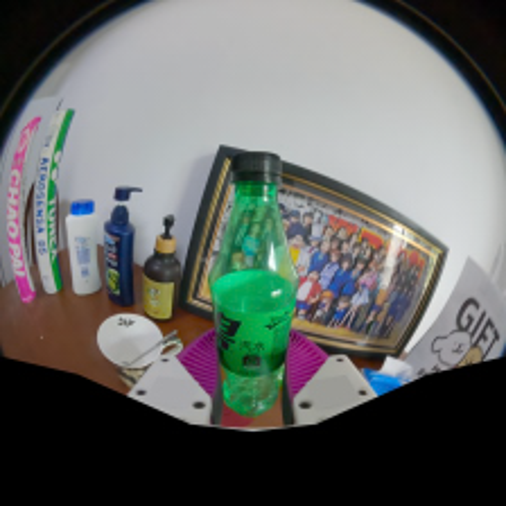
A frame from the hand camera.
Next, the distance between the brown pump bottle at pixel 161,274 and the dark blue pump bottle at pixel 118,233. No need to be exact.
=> 11 cm
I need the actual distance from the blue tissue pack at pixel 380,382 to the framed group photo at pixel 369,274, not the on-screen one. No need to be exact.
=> 23 cm
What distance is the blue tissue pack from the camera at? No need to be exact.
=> 24 cm
